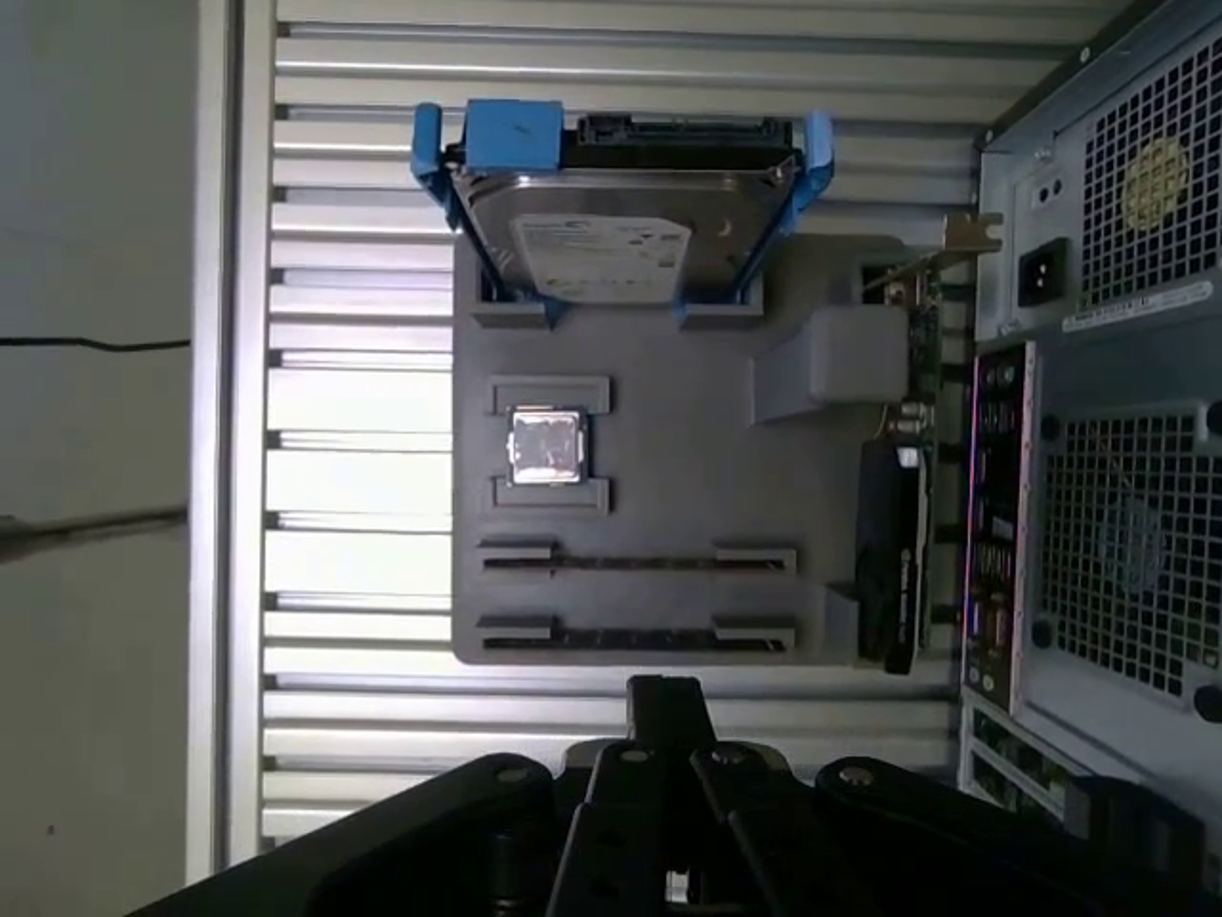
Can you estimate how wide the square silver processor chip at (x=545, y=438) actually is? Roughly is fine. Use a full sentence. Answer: The width of the square silver processor chip at (x=545, y=438) is 3 centimeters.
